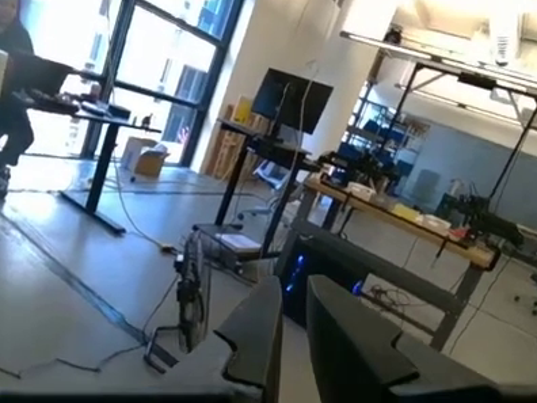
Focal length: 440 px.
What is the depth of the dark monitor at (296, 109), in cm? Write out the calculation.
Actual size: about 51.3 cm
Edges: (257, 92), (319, 119)
Size in pixels = sqrt((319 - 257)^2 + (119 - 92)^2) = 68 px
Depth = focal length * actual size / size in pixels = 440 * 51.3 / 68 = 331.9 cm
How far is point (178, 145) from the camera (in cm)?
533.4
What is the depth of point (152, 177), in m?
4.799
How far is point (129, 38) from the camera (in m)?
4.291
